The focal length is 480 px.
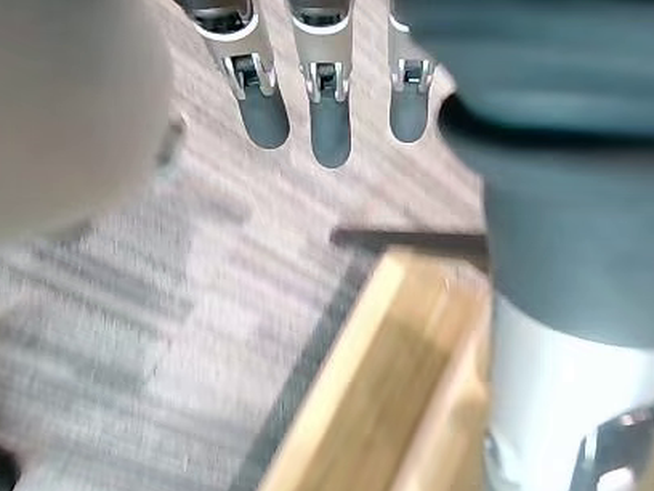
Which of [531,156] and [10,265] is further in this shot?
[10,265]

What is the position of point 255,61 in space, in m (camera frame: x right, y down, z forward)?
(-0.021, -0.054, 0.139)

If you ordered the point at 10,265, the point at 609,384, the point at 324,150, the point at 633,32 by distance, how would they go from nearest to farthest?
1. the point at 633,32
2. the point at 609,384
3. the point at 324,150
4. the point at 10,265

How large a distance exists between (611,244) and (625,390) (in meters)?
0.023

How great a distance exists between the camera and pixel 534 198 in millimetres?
52

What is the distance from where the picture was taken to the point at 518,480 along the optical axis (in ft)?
0.273

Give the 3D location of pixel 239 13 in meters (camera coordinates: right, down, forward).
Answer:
(-0.020, -0.055, 0.112)

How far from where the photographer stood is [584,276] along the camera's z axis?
5.4 centimetres

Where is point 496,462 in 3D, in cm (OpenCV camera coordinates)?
(3.0, 3.8, 8.5)

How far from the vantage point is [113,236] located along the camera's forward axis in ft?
1.606

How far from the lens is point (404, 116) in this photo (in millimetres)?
147

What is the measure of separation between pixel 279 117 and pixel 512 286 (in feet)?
0.382

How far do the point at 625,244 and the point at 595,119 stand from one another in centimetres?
1.4

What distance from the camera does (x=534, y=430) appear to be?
75 mm

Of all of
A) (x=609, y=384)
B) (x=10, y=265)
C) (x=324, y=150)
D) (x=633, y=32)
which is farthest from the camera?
(x=10, y=265)

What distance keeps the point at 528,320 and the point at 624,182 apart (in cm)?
2.5

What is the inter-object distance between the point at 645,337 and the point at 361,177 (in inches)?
22.13

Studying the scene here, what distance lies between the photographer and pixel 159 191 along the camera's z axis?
0.503 metres

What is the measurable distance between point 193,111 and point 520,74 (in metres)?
0.508

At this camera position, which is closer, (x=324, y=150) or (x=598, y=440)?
(x=598, y=440)

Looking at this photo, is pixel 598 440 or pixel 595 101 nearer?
pixel 595 101

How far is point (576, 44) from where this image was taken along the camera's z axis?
0.042 m

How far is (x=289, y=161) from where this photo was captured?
562 mm
